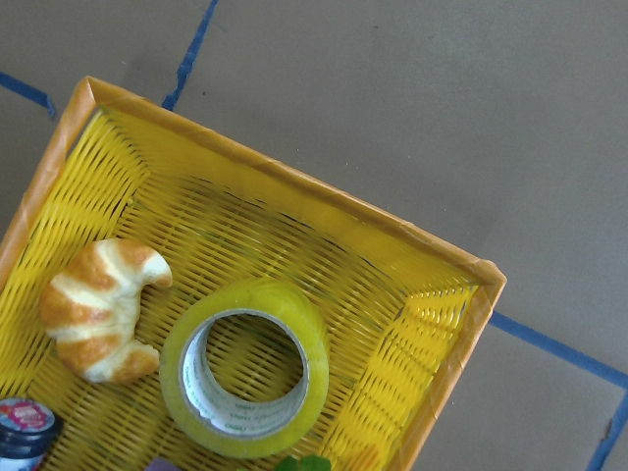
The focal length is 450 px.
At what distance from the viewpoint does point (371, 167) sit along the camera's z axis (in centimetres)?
34.4

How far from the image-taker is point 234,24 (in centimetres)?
34.6

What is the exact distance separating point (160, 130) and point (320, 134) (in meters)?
0.117

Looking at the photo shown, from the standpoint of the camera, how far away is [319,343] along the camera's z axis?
293 millimetres

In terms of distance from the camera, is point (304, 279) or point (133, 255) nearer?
point (133, 255)

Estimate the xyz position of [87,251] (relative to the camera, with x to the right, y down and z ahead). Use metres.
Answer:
(-0.152, 0.012, 0.304)

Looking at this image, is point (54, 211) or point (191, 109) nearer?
point (54, 211)

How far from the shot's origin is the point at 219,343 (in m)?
0.342

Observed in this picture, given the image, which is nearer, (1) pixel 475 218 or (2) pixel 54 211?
(2) pixel 54 211

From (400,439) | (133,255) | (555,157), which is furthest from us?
(555,157)

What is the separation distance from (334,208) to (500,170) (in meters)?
0.140

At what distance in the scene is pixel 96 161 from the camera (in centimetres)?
30.4

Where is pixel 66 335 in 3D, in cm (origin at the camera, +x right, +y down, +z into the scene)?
(-16.5, 6.7, 30.0)

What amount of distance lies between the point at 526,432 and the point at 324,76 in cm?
31.1

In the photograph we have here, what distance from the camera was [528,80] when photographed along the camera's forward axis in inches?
13.28

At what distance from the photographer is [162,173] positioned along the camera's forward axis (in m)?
0.342

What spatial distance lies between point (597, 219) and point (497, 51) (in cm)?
14.6

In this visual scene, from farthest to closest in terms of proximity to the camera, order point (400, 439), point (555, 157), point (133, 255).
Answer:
point (555, 157) → point (133, 255) → point (400, 439)

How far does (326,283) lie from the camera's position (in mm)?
341

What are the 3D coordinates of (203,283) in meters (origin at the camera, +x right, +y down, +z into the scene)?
(-0.084, 0.037, 0.344)

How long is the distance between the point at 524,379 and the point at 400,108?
0.739 ft

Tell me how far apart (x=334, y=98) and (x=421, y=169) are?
0.085 meters

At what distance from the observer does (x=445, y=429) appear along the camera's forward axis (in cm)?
34.5
